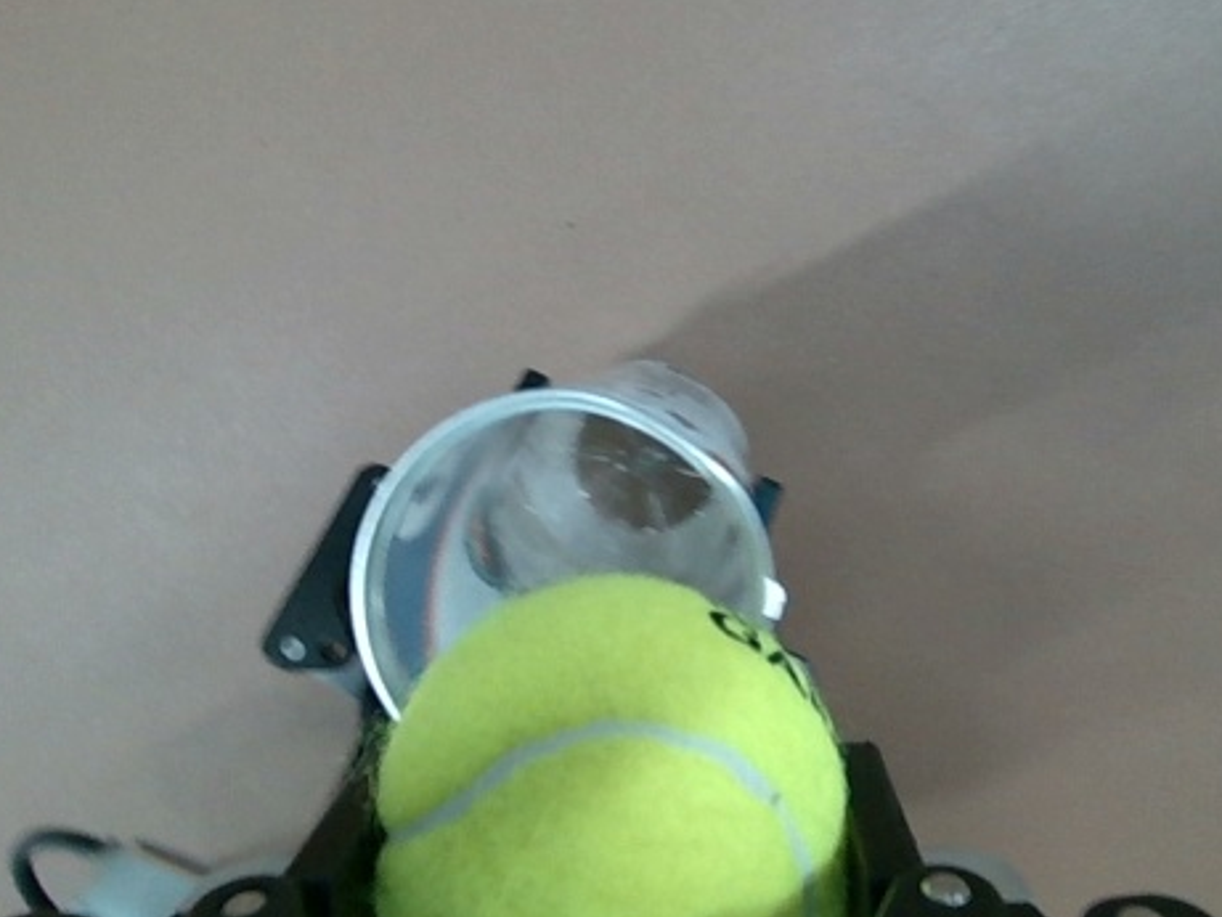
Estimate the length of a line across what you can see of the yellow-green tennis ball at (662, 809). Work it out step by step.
True span ≈ 5.7 cm
Opposite edges: (380, 809), (844, 809)
Span in the image = 844 - 380 = 464 px
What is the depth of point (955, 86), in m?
0.358
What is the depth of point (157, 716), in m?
0.424
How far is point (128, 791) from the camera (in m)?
0.433
